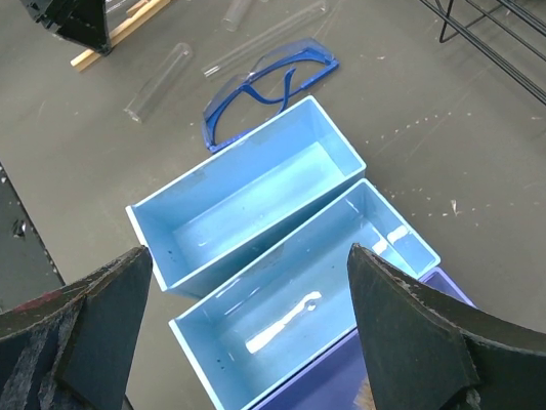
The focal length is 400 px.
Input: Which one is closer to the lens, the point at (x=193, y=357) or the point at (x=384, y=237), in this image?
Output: The point at (x=193, y=357).
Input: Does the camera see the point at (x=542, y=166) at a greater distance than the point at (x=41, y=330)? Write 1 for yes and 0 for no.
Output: 1
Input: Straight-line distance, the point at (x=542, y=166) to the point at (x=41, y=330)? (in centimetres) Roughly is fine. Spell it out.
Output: Thirty-seven centimetres.
